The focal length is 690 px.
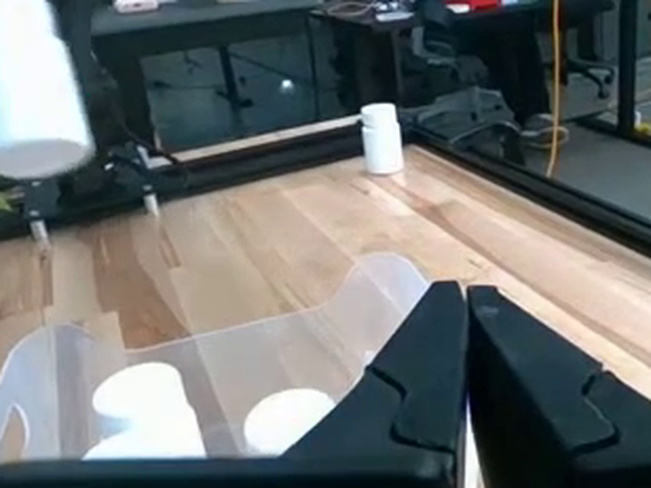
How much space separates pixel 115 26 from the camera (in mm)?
1169

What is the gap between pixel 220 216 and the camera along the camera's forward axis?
27.42 inches

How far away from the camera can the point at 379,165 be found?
744 millimetres

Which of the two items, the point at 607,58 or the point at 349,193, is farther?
the point at 607,58

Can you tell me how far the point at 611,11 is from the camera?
3384 mm

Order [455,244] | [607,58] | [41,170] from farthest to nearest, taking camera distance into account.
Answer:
[607,58] → [455,244] → [41,170]

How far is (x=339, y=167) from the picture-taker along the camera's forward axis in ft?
2.582

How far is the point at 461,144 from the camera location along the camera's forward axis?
74.6 centimetres

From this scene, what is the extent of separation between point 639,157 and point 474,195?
2.787m

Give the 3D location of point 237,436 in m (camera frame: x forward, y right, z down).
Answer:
(0.386, -0.045, 0.103)

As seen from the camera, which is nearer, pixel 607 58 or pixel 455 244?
pixel 455 244

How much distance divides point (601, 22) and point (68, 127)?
12.257 feet

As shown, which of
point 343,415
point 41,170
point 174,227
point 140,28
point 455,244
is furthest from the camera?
point 140,28

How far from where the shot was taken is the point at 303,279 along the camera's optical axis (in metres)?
0.545

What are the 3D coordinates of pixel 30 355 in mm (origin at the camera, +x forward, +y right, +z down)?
(345, -137, 52)

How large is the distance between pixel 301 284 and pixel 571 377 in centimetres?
47.0

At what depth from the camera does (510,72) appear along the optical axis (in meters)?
2.900

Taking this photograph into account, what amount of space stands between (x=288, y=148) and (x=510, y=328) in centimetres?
77.0

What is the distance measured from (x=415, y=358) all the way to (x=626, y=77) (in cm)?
356.9

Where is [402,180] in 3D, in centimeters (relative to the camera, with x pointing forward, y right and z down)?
(72.1, 8.4, -6.7)

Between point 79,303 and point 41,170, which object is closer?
point 41,170

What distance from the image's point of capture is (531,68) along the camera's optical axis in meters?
2.913

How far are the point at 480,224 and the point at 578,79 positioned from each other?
3.370m
